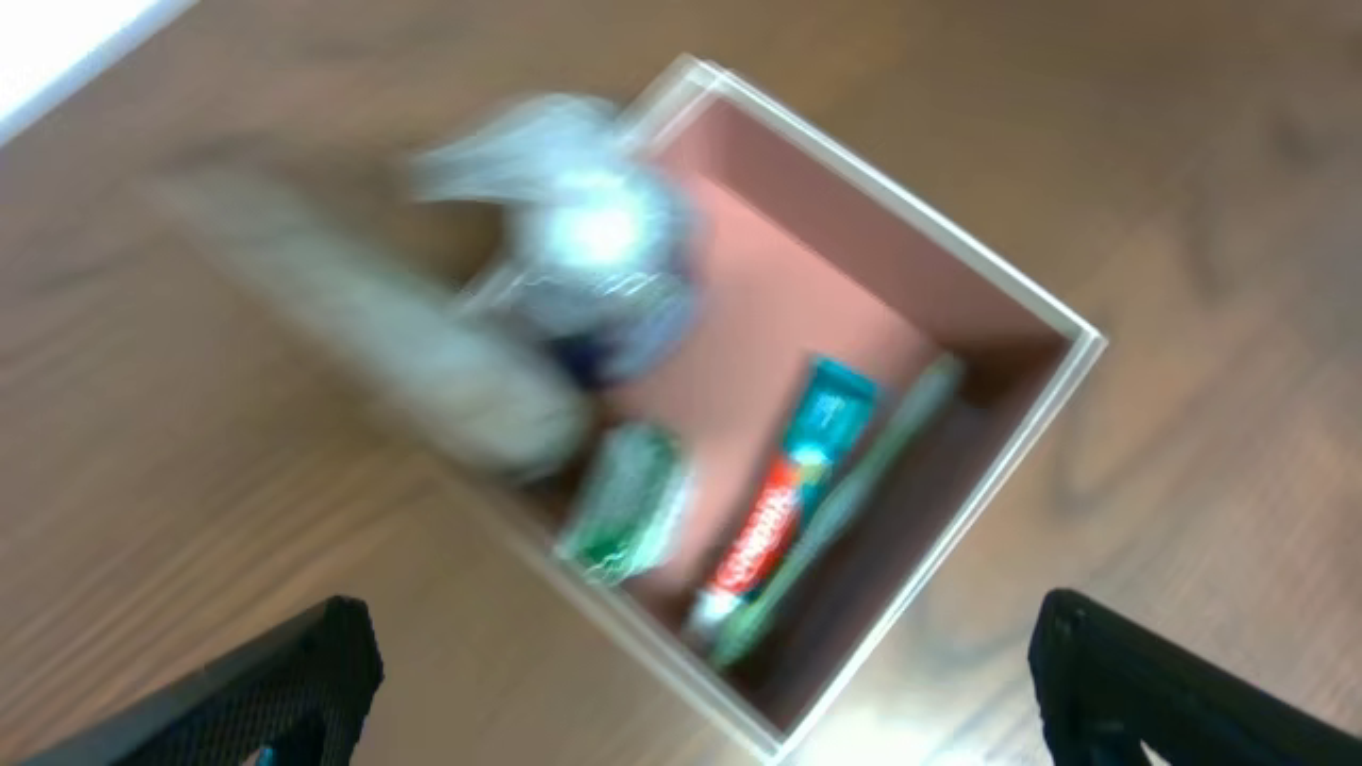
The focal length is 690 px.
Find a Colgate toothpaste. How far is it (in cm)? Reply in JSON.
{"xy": [835, 407], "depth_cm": 32.3}
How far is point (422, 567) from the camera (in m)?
0.33
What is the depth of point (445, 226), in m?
0.38
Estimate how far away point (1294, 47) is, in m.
0.39
